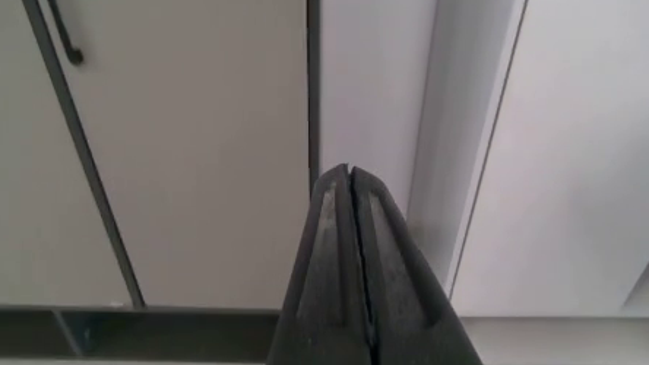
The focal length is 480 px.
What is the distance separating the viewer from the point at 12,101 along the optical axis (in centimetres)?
38.5

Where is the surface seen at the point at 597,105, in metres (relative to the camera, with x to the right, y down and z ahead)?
(0.221, -0.062, 0.395)

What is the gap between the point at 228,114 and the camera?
396 millimetres

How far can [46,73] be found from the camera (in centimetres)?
37.3

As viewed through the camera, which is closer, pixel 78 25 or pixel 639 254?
pixel 78 25

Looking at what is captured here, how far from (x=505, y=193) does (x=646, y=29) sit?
0.166 m

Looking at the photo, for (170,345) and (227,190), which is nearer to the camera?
(227,190)

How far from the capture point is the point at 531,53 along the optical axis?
37.0cm

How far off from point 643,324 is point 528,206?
328 mm

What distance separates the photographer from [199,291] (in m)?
0.523

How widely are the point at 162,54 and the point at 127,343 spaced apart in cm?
42.0

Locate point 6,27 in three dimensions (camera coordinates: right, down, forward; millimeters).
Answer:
(-236, -116, 351)

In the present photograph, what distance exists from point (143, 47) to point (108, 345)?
428mm

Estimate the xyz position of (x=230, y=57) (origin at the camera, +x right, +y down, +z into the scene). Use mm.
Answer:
(-72, -95, 367)

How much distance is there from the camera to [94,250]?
0.483 m

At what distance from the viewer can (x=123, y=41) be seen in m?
0.359

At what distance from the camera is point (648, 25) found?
1.177 ft

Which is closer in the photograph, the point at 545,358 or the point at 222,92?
the point at 222,92

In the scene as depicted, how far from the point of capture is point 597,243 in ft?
1.594

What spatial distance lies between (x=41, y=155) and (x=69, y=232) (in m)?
0.092

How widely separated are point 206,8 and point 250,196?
0.171 m
